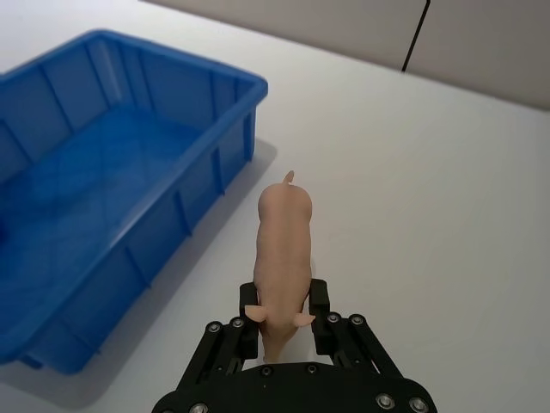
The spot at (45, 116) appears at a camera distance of 28.0 cm.
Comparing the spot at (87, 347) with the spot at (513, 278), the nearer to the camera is the spot at (87, 347).
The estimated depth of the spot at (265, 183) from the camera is 29.2 cm.
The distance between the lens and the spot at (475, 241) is 26.8 cm.
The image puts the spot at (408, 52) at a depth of 42.2 cm.
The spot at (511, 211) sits 29.2 cm from the camera.
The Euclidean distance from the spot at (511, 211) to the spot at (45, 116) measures 40.5 cm.
